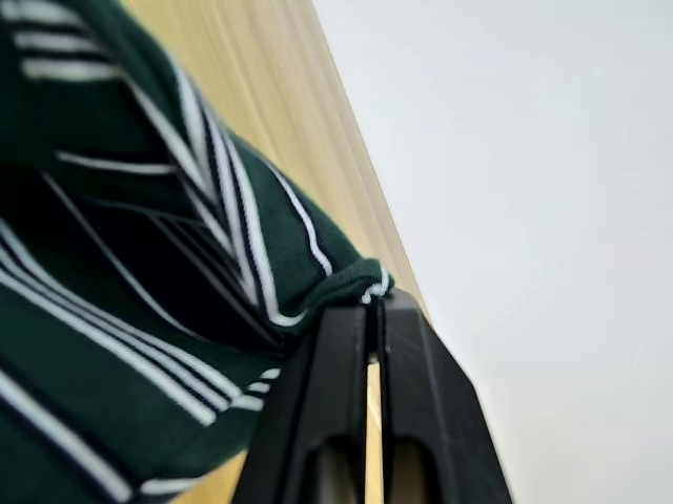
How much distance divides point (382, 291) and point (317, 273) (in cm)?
1.9

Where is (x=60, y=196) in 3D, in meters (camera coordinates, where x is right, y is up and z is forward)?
(-0.112, 0.029, 0.126)

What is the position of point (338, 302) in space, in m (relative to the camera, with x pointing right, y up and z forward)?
(-0.001, -0.008, 0.079)

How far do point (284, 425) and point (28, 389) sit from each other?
0.348 ft

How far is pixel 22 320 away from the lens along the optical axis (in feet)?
0.38

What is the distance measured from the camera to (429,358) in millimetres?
64

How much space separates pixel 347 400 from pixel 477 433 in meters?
0.02

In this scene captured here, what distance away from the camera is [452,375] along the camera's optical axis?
62mm

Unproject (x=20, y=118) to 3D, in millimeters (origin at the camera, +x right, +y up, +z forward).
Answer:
(-118, 56, 115)

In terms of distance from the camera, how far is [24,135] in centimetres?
11.8

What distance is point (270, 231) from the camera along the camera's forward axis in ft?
0.28

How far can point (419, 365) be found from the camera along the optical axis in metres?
0.06

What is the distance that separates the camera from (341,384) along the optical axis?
2.38 inches

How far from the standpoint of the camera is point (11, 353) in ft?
0.35

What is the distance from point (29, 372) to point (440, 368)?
134mm

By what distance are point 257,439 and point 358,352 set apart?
0.02 meters

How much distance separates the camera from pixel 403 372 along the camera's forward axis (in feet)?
0.20

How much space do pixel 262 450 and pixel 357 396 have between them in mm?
19
